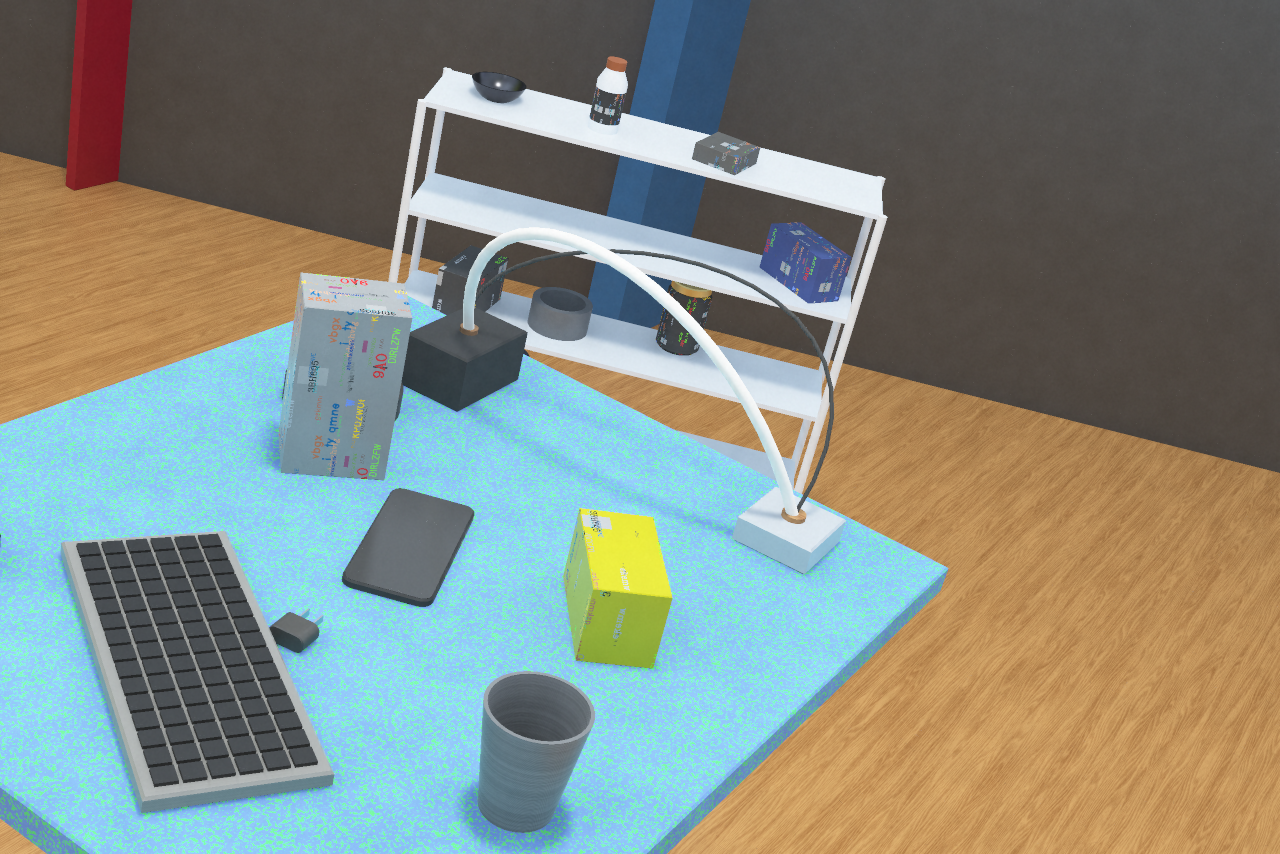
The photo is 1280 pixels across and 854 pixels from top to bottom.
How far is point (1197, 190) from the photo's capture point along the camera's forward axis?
153.74 inches

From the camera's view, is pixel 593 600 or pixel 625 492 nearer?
pixel 593 600

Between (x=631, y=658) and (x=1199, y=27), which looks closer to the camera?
(x=631, y=658)

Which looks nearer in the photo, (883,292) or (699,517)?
(699,517)

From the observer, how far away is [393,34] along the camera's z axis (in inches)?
155.56

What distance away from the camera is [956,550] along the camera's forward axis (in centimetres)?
350.2

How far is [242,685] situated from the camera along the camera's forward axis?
1.218m

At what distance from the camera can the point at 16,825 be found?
3.637 ft

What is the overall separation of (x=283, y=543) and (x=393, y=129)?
2779mm

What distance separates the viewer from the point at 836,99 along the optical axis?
3.903 meters

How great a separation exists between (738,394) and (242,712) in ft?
1.750

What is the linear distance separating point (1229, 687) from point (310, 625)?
2.437 metres

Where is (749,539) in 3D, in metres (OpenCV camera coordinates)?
(0.101, 0.104, 1.567)

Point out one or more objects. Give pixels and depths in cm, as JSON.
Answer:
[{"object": "charger", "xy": [295, 631], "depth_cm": 128.7}, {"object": "phone", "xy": [409, 547], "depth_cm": 143.5}]

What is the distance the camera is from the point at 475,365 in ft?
5.463

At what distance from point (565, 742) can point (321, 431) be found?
0.481 m

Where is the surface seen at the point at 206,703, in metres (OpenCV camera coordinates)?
(-0.306, 0.195, 1.195)

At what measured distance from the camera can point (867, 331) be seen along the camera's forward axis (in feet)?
13.629
